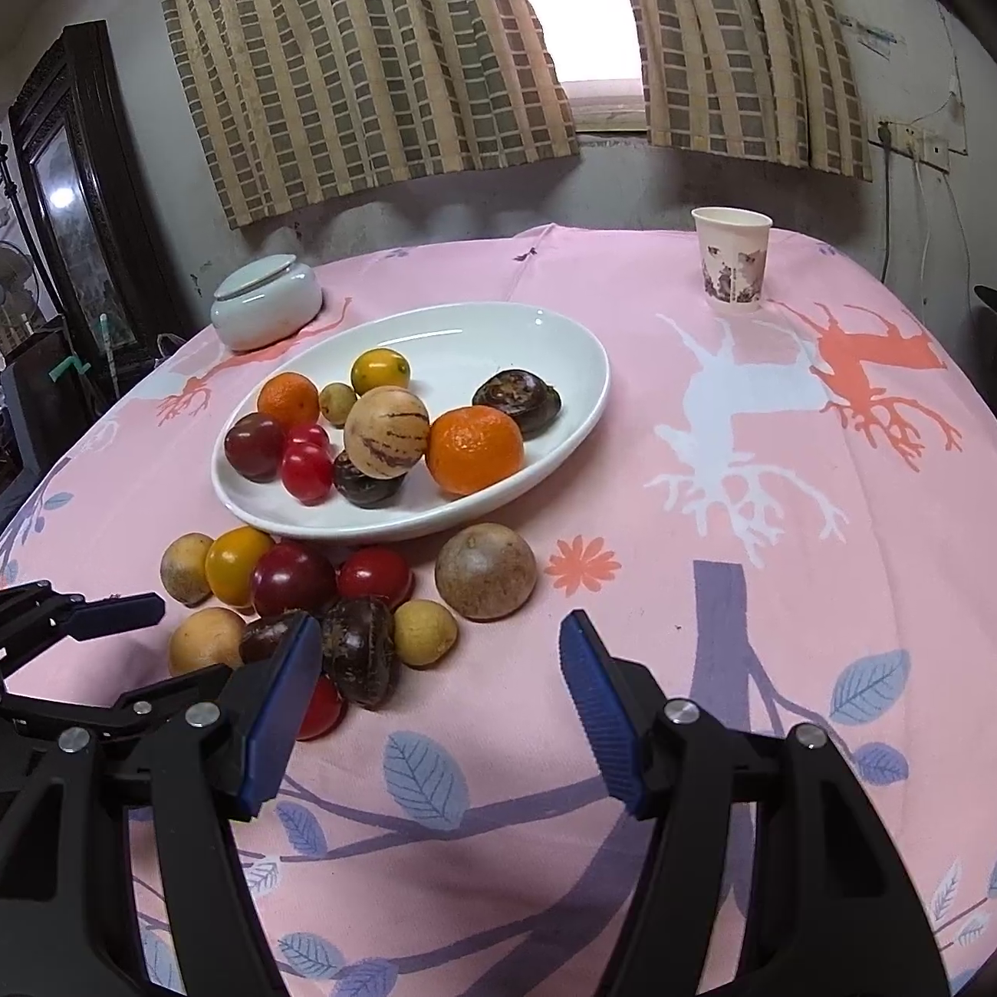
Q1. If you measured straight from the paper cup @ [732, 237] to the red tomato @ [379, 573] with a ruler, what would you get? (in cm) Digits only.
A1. 35.6

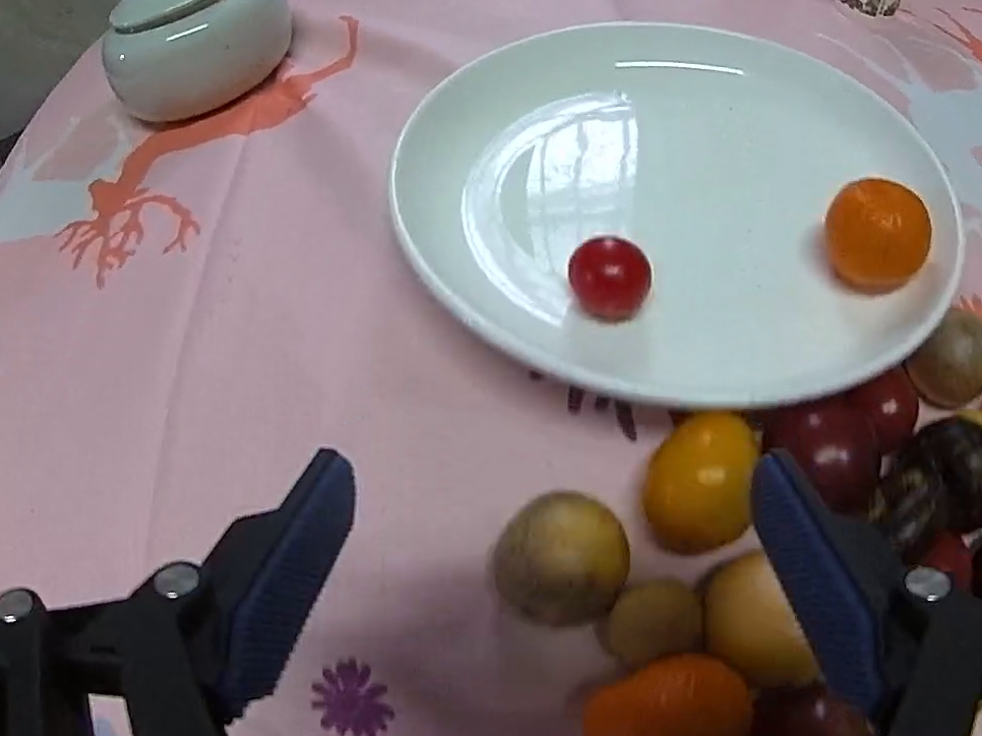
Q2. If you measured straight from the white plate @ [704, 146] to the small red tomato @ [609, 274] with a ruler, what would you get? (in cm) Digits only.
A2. 12.1

